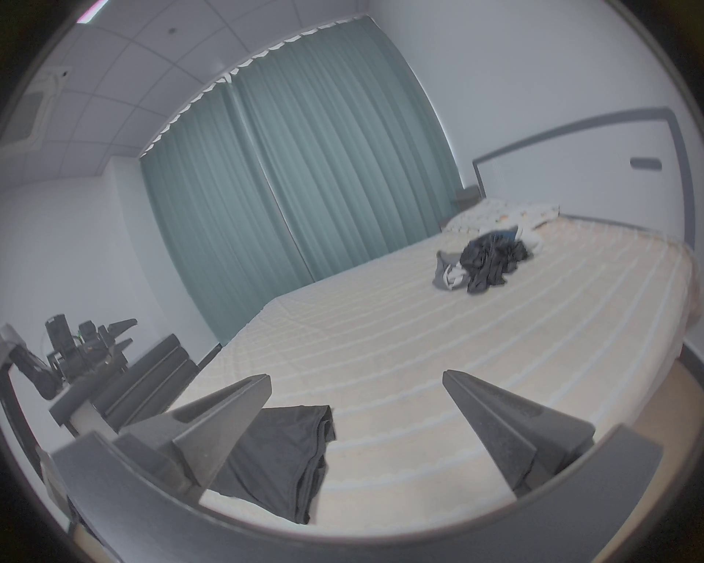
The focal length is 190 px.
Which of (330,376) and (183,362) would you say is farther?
(183,362)

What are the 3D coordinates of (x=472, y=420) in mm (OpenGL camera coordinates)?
(52, -59, -62)

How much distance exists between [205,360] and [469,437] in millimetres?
2658

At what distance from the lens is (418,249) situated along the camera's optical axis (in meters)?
1.23

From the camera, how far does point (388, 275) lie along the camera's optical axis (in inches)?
39.77

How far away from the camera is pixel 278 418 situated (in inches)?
14.28

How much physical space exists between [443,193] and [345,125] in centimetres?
109.1

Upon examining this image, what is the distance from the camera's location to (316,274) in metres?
1.87

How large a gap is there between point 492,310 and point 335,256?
1.51 metres

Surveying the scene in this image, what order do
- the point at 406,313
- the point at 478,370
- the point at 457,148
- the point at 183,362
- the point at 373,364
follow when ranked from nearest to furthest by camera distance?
the point at 478,370
the point at 373,364
the point at 406,313
the point at 457,148
the point at 183,362

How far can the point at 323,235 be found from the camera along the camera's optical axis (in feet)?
5.72

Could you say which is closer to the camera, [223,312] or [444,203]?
[444,203]

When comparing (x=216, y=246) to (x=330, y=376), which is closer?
(x=330, y=376)

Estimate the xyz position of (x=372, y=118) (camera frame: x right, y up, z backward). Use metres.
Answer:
(0.189, 1.461, -1.372)

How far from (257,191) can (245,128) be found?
2.251ft

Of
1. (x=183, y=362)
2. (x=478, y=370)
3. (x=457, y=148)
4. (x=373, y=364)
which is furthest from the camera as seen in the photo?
(x=183, y=362)

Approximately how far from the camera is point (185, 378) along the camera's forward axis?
1.53 meters

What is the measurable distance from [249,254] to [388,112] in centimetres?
192.2

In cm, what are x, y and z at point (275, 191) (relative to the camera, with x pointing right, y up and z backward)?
(-71.0, 84.4, -161.1)

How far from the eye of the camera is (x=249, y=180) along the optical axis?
1.57 metres

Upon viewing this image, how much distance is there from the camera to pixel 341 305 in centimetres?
87.9

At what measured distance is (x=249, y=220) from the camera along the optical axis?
1.70 meters

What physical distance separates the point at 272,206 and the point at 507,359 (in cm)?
192.8
